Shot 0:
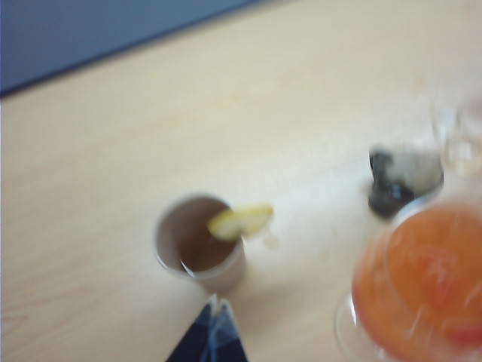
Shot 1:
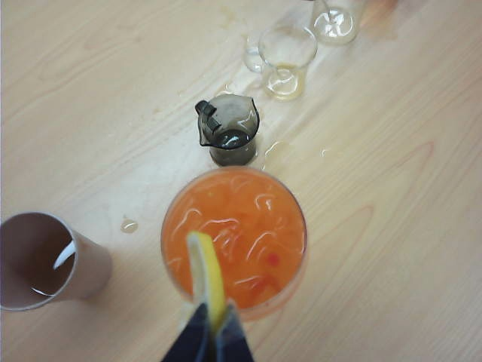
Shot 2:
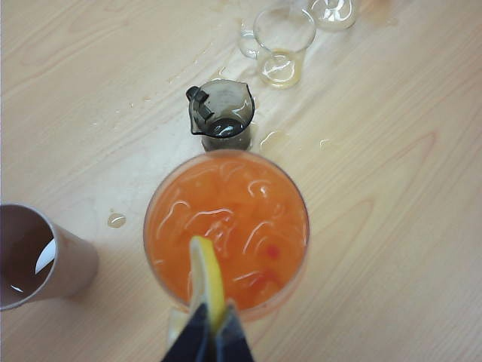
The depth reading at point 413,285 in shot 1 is 33 cm.
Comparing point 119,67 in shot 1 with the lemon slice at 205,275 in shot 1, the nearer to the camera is the lemon slice at 205,275 in shot 1.
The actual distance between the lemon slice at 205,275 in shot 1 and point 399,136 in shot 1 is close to 34 cm.
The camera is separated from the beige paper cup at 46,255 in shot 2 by 31 cm.
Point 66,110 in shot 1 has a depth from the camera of 40 cm.
